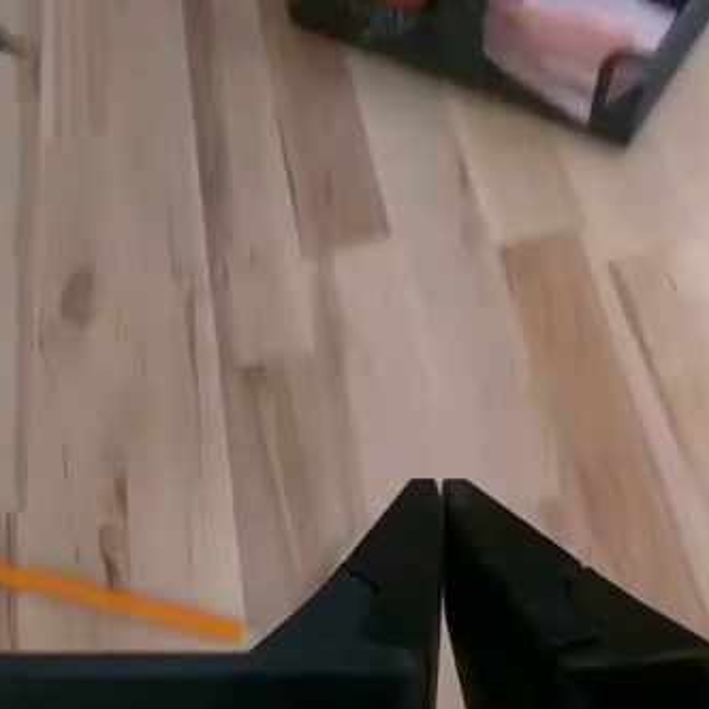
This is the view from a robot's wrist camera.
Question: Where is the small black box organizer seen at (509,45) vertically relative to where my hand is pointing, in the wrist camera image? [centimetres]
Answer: Just 9.2 cm up.

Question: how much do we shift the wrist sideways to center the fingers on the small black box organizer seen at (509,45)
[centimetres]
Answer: It comes to 5.0 cm right.

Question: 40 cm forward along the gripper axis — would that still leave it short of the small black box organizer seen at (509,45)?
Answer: Nope.

